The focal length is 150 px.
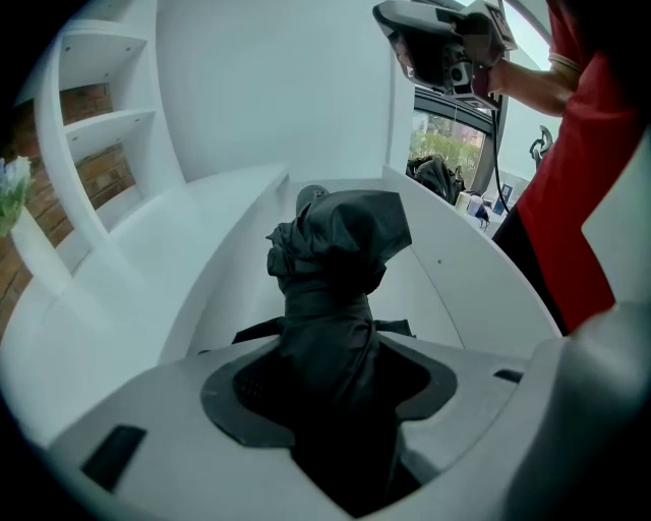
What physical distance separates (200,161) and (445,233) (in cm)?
98.5

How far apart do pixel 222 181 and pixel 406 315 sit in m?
0.454

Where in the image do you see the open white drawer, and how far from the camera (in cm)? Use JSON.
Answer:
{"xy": [463, 285], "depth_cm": 15.3}

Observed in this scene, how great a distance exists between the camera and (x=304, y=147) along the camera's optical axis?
1.919 ft

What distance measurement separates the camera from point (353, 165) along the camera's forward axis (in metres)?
0.642

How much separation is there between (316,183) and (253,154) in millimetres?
467

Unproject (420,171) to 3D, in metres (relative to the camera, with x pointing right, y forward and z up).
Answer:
(0.502, 0.683, 0.471)

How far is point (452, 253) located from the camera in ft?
0.568

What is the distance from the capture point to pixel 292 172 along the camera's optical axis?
2.151 feet

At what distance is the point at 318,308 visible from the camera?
9.7 cm

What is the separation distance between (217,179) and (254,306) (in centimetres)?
35.5

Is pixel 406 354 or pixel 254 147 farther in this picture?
pixel 254 147

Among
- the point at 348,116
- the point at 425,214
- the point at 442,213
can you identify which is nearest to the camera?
the point at 442,213

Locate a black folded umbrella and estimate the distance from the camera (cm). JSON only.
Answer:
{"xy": [331, 304], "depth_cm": 9.7}

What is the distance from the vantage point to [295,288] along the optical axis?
10.4 cm

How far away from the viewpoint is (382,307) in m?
0.197

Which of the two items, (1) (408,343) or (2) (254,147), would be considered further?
(2) (254,147)

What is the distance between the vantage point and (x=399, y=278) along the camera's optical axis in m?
0.231

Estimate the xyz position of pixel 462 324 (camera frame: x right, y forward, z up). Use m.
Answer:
(0.172, 0.149, -0.083)
